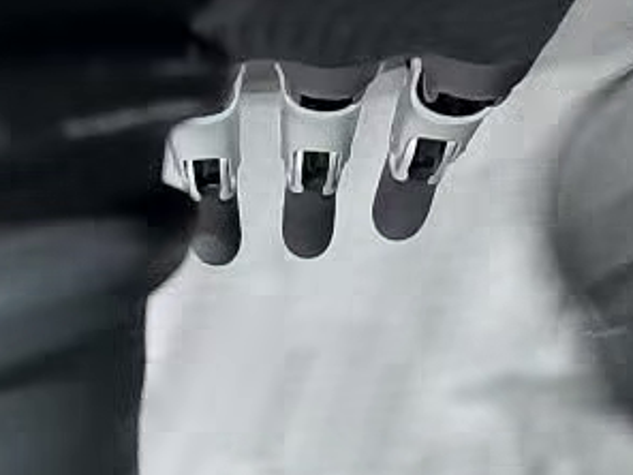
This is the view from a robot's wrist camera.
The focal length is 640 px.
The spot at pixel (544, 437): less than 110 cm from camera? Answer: Yes.
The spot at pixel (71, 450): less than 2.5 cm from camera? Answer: No.
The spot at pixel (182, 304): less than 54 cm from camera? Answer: No.
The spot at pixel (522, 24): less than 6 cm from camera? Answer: No.
